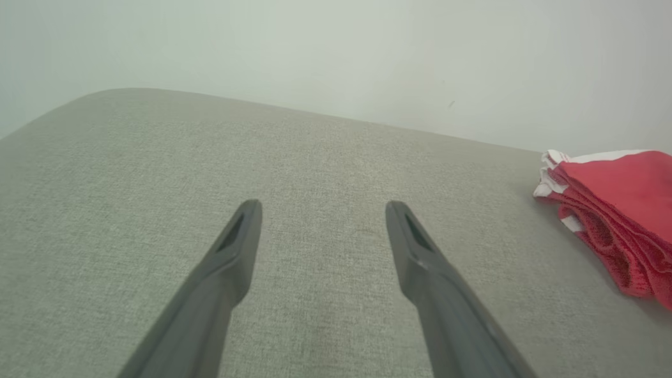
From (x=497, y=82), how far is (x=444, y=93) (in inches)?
3.79

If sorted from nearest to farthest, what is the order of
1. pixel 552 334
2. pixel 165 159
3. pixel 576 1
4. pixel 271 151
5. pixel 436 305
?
pixel 436 305
pixel 552 334
pixel 165 159
pixel 271 151
pixel 576 1

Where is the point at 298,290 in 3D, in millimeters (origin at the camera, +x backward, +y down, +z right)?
(-189, 63, -23)

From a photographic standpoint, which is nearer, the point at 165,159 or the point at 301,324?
the point at 301,324

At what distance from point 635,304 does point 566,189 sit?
0.102 meters

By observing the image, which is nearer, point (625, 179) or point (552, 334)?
point (552, 334)

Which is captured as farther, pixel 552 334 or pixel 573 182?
pixel 573 182

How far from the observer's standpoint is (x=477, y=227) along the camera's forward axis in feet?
0.871

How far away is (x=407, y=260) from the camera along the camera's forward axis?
85 mm

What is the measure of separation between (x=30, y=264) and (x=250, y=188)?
153 millimetres

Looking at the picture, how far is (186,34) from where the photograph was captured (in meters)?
0.536

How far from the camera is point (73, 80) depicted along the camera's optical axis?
1.865ft

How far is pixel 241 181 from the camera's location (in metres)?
0.260

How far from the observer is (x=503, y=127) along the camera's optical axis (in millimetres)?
647

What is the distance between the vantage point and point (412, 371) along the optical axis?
0.544 ft

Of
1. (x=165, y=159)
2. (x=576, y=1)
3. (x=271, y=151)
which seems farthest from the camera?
(x=576, y=1)

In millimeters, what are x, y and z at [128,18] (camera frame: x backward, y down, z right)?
(-517, -305, -367)

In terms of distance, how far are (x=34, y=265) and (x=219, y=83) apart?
48.9cm

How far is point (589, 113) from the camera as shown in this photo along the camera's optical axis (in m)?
0.632

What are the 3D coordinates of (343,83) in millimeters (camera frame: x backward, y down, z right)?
(-593, -200, 15)

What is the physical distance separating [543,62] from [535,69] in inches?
0.65

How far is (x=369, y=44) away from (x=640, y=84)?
0.524 m

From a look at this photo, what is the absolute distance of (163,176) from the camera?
24.9 cm
